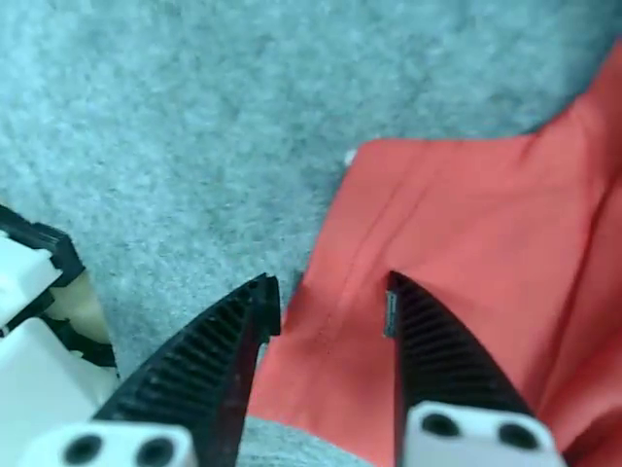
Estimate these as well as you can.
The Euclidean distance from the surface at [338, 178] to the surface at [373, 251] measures 21mm.
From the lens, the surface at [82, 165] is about 124mm away.
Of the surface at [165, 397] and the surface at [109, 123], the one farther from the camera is the surface at [109, 123].
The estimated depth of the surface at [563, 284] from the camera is 102mm.
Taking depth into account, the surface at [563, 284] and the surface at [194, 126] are 95mm apart.
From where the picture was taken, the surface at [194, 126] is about 110mm away.
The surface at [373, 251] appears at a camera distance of 113mm.
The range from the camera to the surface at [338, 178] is 108mm.
